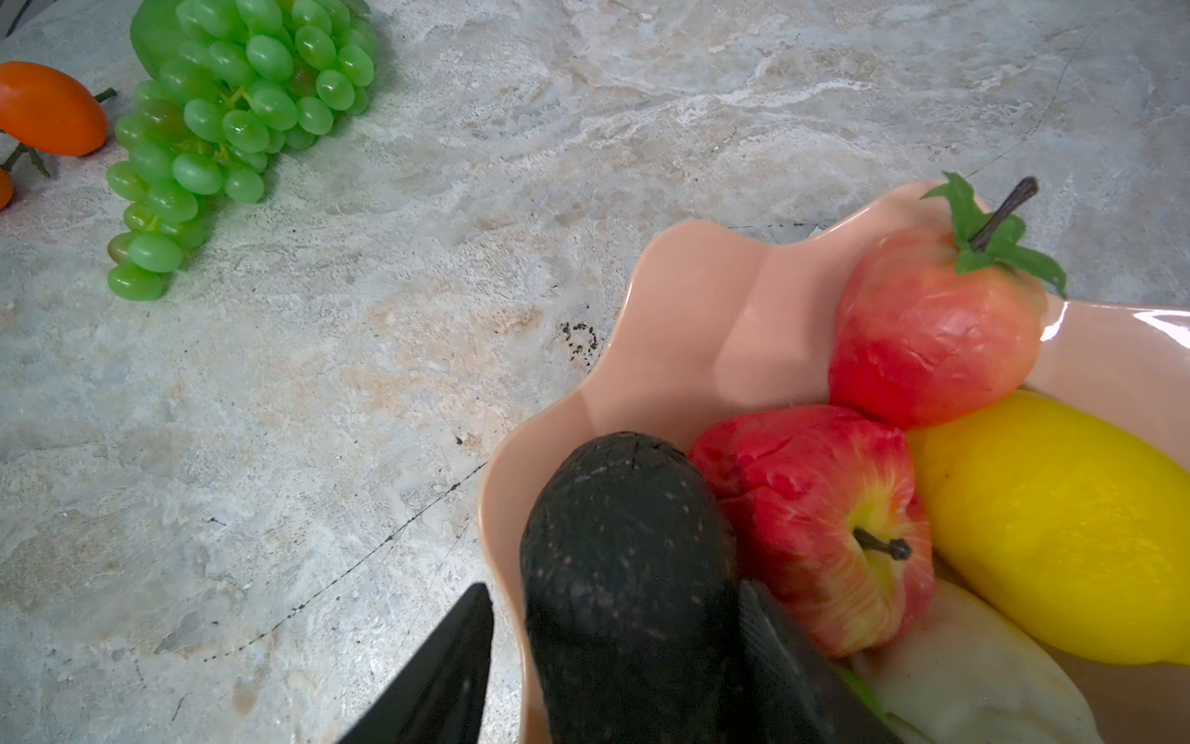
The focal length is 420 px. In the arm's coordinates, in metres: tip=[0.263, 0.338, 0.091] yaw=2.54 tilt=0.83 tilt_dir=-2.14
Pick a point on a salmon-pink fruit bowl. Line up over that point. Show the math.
Salmon-pink fruit bowl: pixel (716, 349)
Where the gripper would land: (607, 605)
Offset right in the image ≈ 0.042 m
Offset up in the image ≈ 0.079 m
Image right, in the arm's axes = (cos(yaw), sin(yaw)) = (cos(2.54), sin(2.54)) = (-0.824, 0.566)
Image up, in the arm's axes = (-sin(yaw), cos(yaw)) = (-0.566, -0.824)
Move = offset right × image right + offset up × image up = 0.042 × (-0.824, 0.566) + 0.079 × (-0.566, -0.824) = (-0.079, -0.041) m
Goal = tip + move = (0.263, 0.338) + (-0.079, -0.041) = (0.184, 0.297) m
Length of the move = √((-0.079)² + (-0.041)²) = 0.089 m
Lined up to begin with (within 0.02 m)? 0.089 ≥ 0.02, so no
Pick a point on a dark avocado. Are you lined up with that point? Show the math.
Dark avocado: pixel (651, 649)
Where the gripper would land: (607, 605)
Offset right in the image ≈ 0.009 m
Offset up in the image ≈ -0.004 m
Image right, in the arm's axes = (cos(yaw), sin(yaw)) = (cos(2.54), sin(2.54)) = (-0.824, 0.566)
Image up, in the arm's axes = (-sin(yaw), cos(yaw)) = (-0.566, -0.824)
Move = offset right × image right + offset up × image up = 0.009 × (-0.824, 0.566) + (-0.004) × (-0.566, -0.824) = (-0.005, 0.008) m
Goal = tip + move = (0.263, 0.338) + (-0.005, 0.008) = (0.258, 0.346) m
Length of the move = √((-0.005)² + 0.008²) = 0.009 m
Lined up (within 0.02 m)? 0.009 < 0.02, so yes
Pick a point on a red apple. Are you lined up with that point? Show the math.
Red apple: pixel (807, 471)
Where the gripper would land: (607, 605)
Offset right in the image ≈ 0.053 m
Offset up in the image ≈ 0.028 m
Image right, in the arm's axes = (cos(yaw), sin(yaw)) = (cos(2.54), sin(2.54)) = (-0.824, 0.566)
Image up, in the arm's axes = (-sin(yaw), cos(yaw)) = (-0.566, -0.824)
Move = offset right × image right + offset up × image up = 0.053 × (-0.824, 0.566) + 0.028 × (-0.566, -0.824) = (-0.060, 0.007) m
Goal = tip + move = (0.263, 0.338) + (-0.060, 0.007) = (0.203, 0.345) m
Length of the move = √((-0.060)² + 0.007²) = 0.060 m
Lined up (within 0.02 m)? 0.060 ≥ 0.02, so no
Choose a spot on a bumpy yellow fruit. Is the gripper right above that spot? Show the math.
Bumpy yellow fruit: pixel (1055, 502)
Where the gripper would land: (607, 605)
Offset right in the image ≈ 0.122 m
Offset up in the image ≈ 0.021 m
Image right, in the arm's axes = (cos(yaw), sin(yaw)) = (cos(2.54), sin(2.54)) = (-0.824, 0.566)
Image up, in the arm's axes = (-sin(yaw), cos(yaw)) = (-0.566, -0.824)
Move = offset right × image right + offset up × image up = 0.122 × (-0.824, 0.566) + 0.021 × (-0.566, -0.824) = (-0.112, 0.052) m
Goal = tip + move = (0.263, 0.338) + (-0.112, 0.052) = (0.151, 0.390) m
Length of the move = √((-0.112)² + 0.052²) = 0.123 m
Lined up (within 0.02 m)? 0.123 ≥ 0.02, so no
